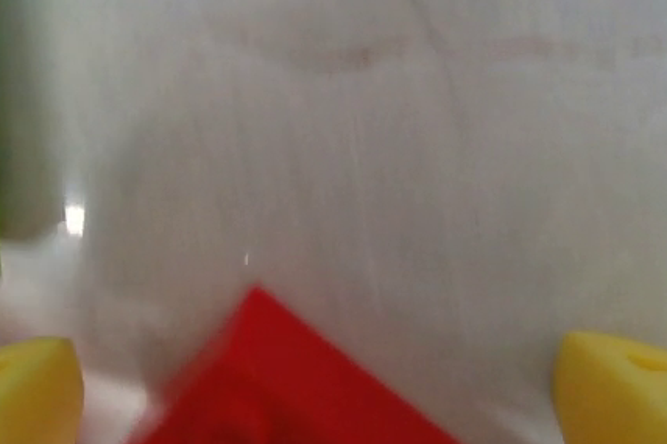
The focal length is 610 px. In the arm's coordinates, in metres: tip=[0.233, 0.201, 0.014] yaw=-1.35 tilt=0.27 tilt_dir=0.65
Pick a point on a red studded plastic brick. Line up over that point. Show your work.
Red studded plastic brick: at (276, 422)
Going straight down, the gripper lands at: (315, 366)
Gap right in the image ≈ -0.004 m
Gap up in the image ≈ 0.001 m
Image right, in the arm's axes = (cos(yaw), sin(yaw)) = (cos(-1.35), sin(-1.35)) = (0.219, -0.976)
Image up, in the arm's axes = (-sin(yaw), cos(yaw)) = (0.976, 0.219)
Move = gap right · image right + gap up · image up = -0.004 · (0.219, -0.976) + 0.001 · (0.976, 0.219) = (0.000, 0.004) m
Goal = tip + move = (0.233, 0.201) + (0.000, 0.004) = (0.233, 0.205) m
Length of the move = √(0.000² + 0.004²) = 0.004 m
Lined up before the move (within 0.02 m)? 0.004 < 0.02, so yes
